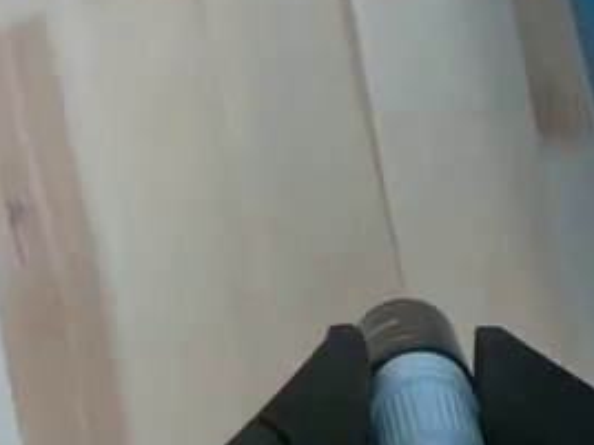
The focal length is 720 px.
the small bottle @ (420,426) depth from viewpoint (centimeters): 9
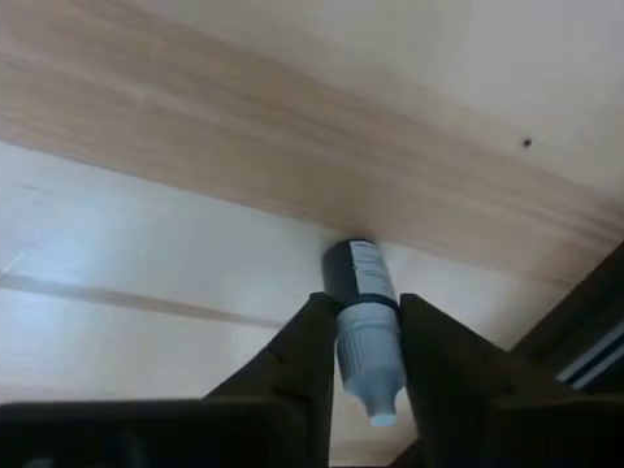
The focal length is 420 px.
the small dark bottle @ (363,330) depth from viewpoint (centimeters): 9
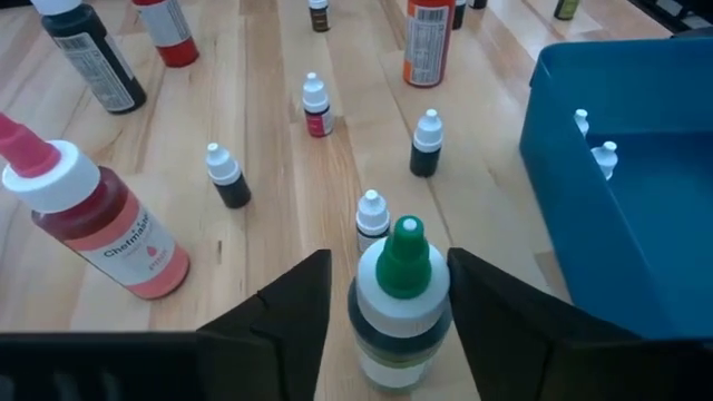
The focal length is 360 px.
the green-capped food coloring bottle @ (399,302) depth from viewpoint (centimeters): 10
